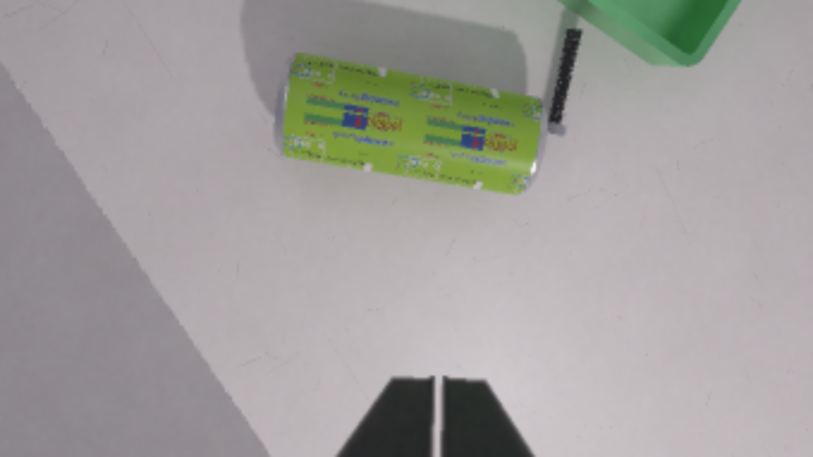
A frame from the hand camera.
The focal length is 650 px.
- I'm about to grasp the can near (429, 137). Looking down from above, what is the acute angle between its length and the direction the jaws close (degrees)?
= 9
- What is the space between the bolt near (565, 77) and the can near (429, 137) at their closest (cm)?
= 0.6
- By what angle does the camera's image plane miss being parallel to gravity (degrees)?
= 76
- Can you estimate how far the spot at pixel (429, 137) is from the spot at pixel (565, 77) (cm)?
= 9.3
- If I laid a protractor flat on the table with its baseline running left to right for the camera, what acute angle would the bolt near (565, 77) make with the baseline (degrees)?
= 81
